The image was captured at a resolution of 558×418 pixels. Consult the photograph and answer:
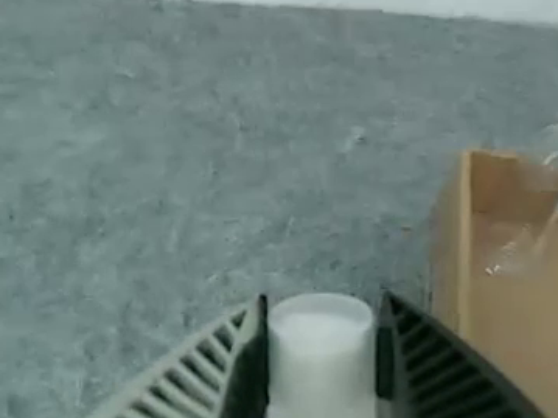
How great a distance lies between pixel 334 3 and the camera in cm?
47.8

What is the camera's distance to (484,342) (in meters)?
0.339

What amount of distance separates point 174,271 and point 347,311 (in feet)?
0.752

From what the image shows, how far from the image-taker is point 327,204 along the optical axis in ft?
1.257

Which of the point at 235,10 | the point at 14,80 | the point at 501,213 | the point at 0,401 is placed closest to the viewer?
the point at 0,401

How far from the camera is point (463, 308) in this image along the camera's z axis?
294 millimetres

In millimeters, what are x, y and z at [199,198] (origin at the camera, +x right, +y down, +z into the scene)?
(-42, -6, 379)

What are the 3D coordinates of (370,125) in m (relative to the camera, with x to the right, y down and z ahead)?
(0.055, -0.051, 0.420)

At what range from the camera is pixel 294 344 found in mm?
125

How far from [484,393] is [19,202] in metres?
0.315

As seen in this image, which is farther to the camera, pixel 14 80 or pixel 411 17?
pixel 411 17

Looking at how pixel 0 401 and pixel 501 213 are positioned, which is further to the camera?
pixel 501 213

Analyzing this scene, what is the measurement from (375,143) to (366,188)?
1.40 inches

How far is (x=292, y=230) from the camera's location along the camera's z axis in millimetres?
372

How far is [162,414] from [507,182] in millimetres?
297

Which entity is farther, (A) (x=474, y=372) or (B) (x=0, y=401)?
(B) (x=0, y=401)

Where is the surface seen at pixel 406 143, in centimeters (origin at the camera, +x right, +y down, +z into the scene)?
(7.6, -3.9, 41.4)

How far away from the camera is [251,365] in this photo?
0.115 metres

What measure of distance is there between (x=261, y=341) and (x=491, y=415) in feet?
0.144

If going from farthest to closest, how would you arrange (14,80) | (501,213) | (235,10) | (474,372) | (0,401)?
1. (235,10)
2. (14,80)
3. (501,213)
4. (0,401)
5. (474,372)

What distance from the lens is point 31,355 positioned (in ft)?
1.062

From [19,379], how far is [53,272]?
0.054 meters

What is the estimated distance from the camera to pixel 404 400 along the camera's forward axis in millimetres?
103
